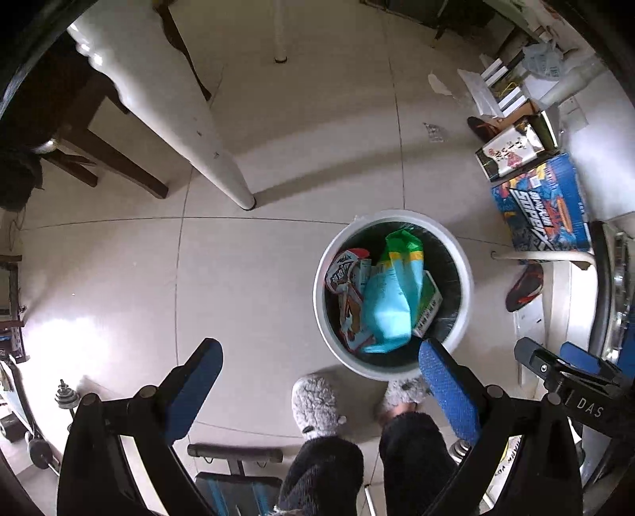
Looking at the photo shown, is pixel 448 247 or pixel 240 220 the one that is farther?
pixel 240 220

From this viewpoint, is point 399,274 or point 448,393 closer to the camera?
point 448,393

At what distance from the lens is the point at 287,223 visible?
0.584 metres

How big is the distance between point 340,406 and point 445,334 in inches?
14.66

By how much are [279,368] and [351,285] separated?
33.8 cm

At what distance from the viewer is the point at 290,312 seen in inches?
22.71

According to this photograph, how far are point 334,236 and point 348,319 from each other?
286 millimetres

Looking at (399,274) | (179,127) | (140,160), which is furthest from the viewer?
(140,160)

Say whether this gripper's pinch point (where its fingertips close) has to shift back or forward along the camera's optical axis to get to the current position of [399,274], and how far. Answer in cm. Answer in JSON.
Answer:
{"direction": "forward", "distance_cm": 19.4}

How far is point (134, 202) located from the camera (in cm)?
56.5

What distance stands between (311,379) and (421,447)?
11.94 inches

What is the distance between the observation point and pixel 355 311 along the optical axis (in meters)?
0.367

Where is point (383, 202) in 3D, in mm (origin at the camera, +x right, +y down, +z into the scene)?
(169, -178, 598)

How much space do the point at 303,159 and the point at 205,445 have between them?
35.02 inches

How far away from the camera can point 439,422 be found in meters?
0.579

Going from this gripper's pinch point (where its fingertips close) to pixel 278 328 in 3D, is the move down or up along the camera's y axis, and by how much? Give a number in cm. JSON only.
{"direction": "down", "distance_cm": 10.7}

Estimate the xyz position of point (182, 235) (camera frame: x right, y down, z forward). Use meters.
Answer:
(-0.362, -0.094, 0.571)

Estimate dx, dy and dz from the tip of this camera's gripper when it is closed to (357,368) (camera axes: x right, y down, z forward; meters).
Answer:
(0.055, 0.102, 0.184)

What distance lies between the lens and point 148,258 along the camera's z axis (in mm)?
563

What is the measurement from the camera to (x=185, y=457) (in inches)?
21.13

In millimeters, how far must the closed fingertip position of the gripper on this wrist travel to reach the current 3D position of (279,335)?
470

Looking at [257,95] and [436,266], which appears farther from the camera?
[257,95]

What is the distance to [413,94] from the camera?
0.617 meters

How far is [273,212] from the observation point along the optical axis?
22.99 inches

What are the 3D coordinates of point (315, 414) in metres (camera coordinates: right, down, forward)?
(-0.006, 0.337, 0.494)

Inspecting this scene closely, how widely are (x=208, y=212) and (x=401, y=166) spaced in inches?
21.21

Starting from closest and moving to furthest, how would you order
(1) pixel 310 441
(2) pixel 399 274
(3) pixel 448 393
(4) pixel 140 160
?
1. (3) pixel 448 393
2. (2) pixel 399 274
3. (1) pixel 310 441
4. (4) pixel 140 160
